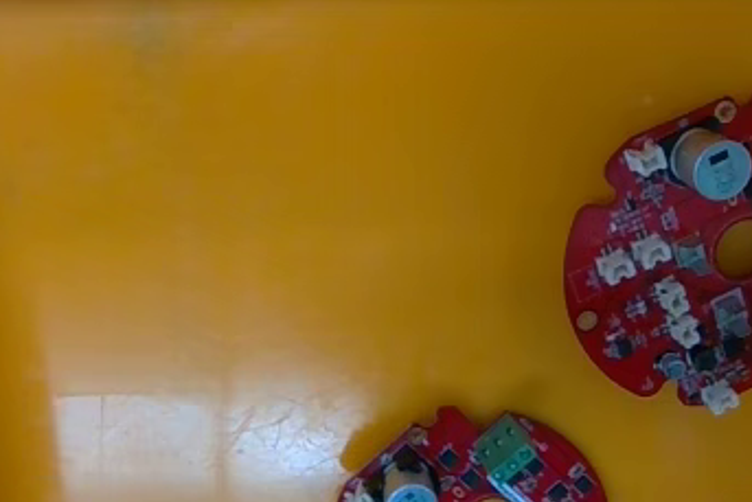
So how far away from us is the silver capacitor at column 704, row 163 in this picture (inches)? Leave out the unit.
8.6
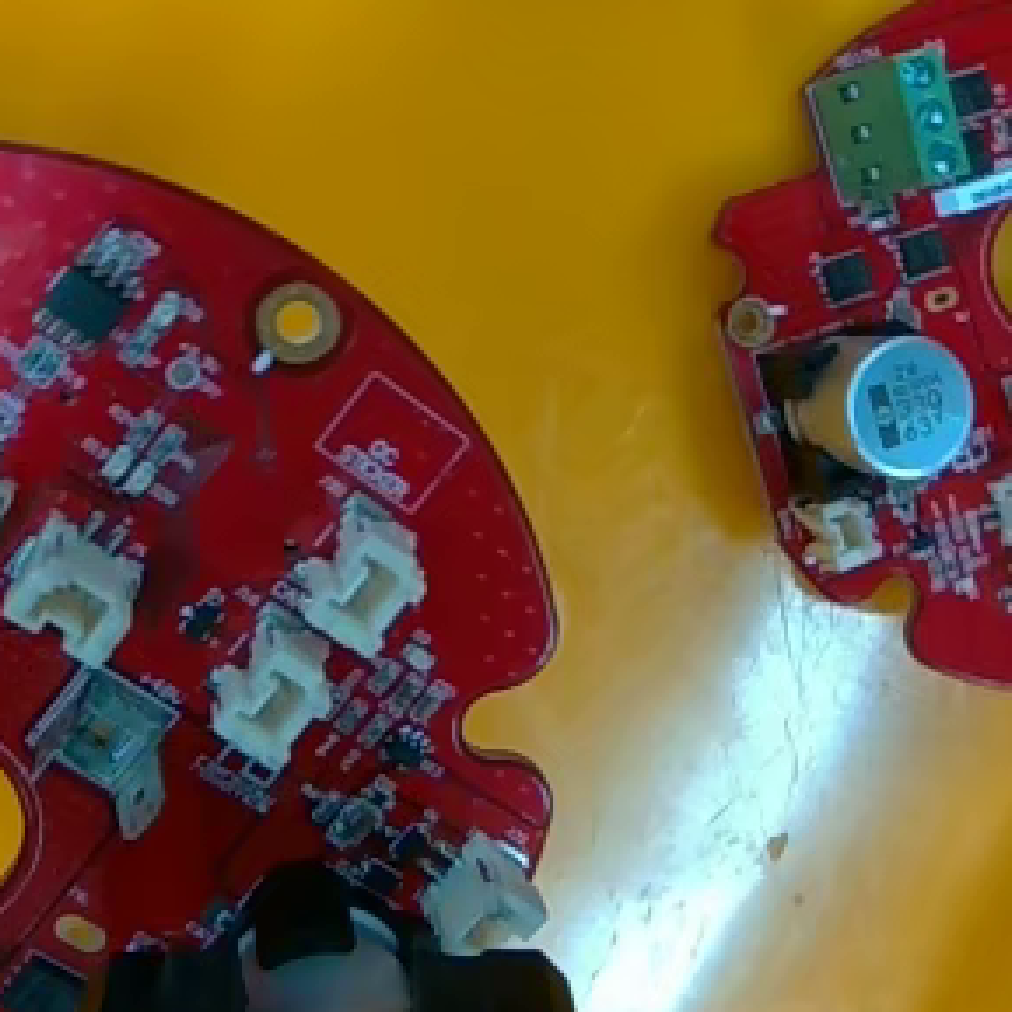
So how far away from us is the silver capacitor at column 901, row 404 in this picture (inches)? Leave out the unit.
6.0
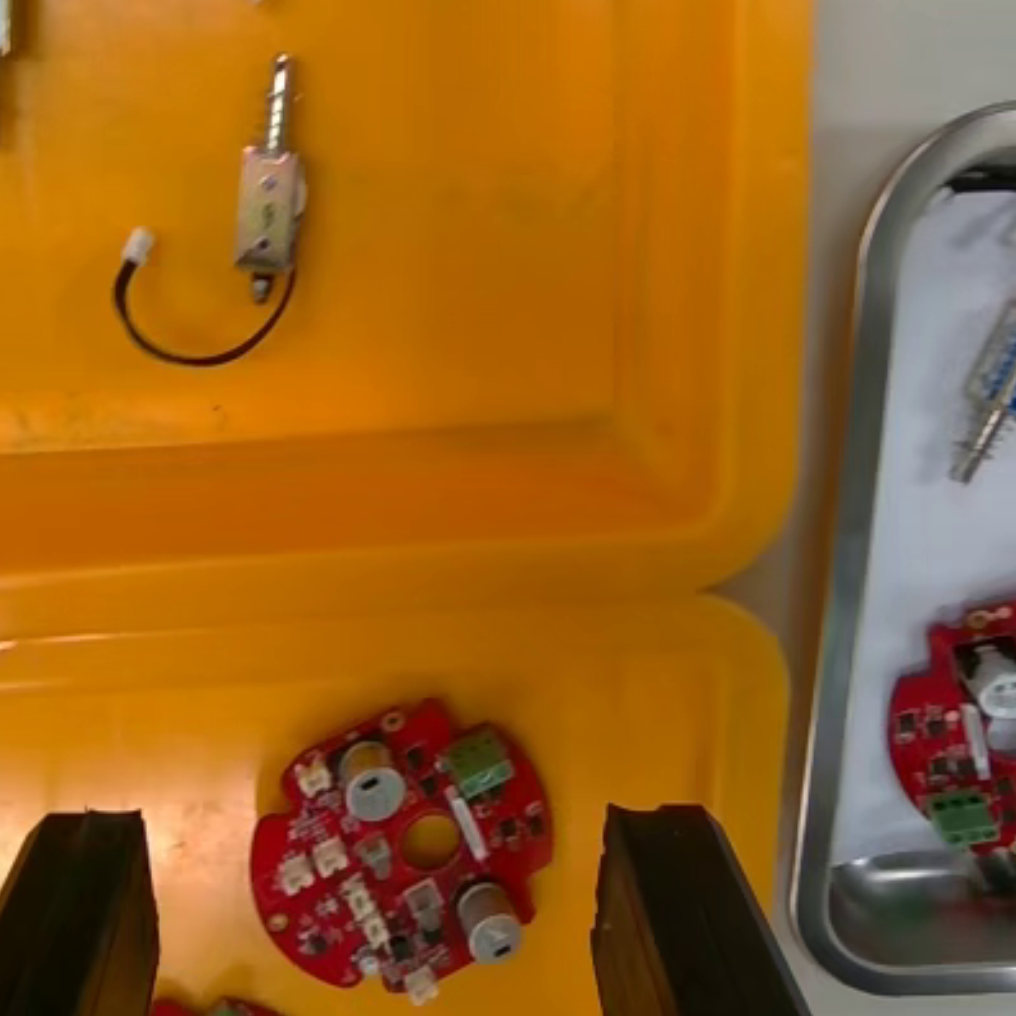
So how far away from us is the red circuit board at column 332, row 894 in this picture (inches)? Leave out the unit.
11.6
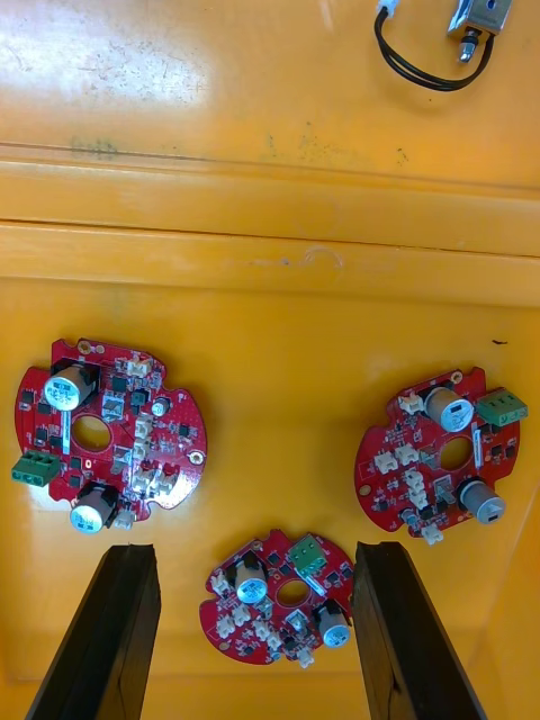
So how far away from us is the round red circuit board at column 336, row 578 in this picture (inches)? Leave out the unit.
9.9
